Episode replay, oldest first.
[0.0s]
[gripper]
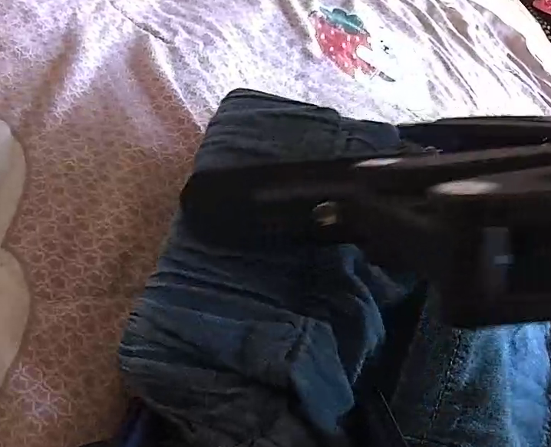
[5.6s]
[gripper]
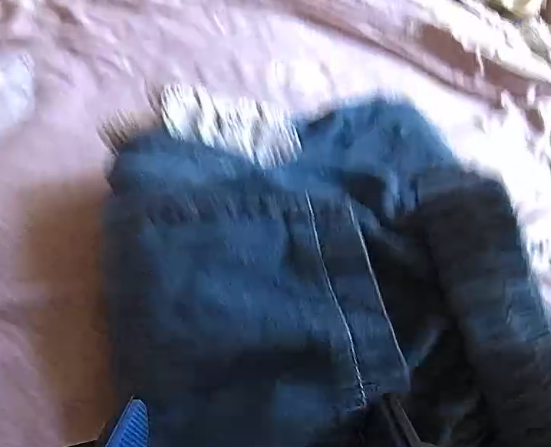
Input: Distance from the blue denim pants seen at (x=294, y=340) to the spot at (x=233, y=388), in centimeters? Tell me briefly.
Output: Around 2.1 cm.
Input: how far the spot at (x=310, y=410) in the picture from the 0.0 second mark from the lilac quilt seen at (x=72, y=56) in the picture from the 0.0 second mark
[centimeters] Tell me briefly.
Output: Roughly 15.1 cm.
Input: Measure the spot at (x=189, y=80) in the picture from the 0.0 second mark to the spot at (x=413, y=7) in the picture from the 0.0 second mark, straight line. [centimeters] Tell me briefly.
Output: Looks like 30.1 cm.
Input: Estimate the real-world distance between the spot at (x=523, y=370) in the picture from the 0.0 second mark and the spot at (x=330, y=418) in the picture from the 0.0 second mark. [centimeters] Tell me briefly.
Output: About 10.9 cm, straight-line.
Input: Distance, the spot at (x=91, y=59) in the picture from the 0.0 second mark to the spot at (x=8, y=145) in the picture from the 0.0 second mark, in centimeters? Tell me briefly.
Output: Approximately 5.3 cm.
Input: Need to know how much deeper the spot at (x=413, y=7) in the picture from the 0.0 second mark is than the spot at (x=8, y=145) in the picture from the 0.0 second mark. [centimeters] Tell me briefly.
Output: 26.2 cm, approximately.
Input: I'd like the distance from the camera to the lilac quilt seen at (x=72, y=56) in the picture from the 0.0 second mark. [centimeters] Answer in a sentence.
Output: Its depth is about 16.1 cm.
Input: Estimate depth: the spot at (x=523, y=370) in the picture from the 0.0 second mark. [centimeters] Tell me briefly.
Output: Maybe 15.7 cm.
